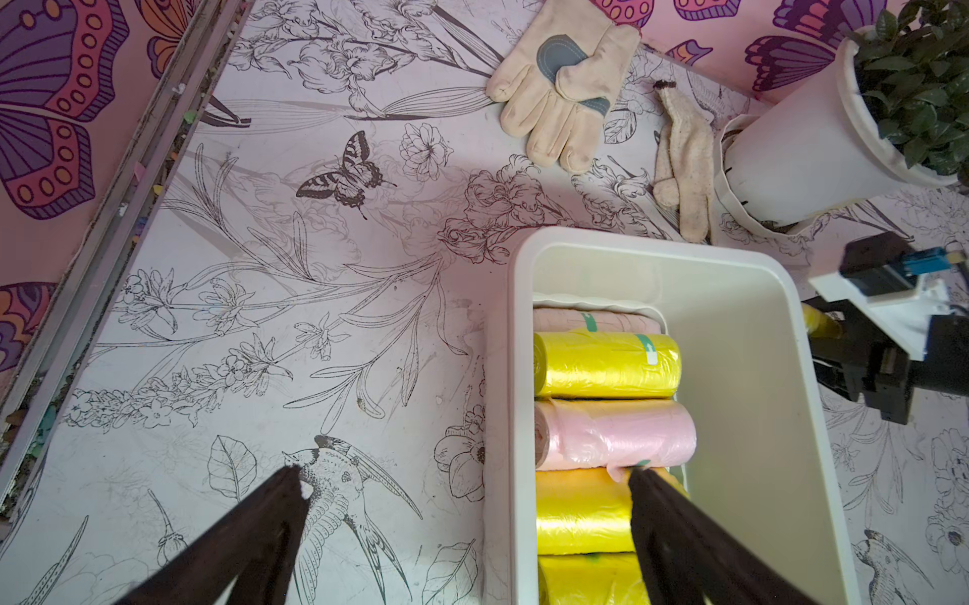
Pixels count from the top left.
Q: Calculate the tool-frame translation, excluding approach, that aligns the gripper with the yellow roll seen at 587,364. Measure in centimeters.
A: 8.9 centimeters right, 6.9 centimeters down
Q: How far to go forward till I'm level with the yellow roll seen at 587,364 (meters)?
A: 0.143 meters
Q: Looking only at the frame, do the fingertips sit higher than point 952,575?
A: yes
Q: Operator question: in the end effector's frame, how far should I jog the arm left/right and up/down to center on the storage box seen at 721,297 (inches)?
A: 7.9 inches right, 1.3 inches down
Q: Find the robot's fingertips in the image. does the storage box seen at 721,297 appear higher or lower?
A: higher
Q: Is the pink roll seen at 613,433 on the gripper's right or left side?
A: right
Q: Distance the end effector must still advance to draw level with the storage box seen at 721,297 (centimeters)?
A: 17.8 centimeters
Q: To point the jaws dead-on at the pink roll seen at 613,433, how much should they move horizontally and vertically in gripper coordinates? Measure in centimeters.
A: 10.5 centimeters right, 10.7 centimeters down
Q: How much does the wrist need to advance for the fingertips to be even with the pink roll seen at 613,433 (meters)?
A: 0.115 meters
